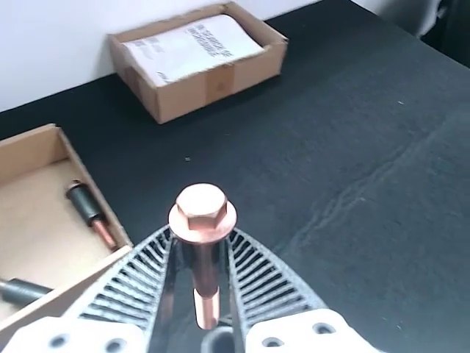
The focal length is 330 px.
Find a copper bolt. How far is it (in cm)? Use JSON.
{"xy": [203, 217], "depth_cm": 10.7}
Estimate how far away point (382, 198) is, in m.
0.36
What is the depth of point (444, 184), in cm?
37.4
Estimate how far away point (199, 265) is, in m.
0.12
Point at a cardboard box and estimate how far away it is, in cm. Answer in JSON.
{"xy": [167, 102], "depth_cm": 37.8}
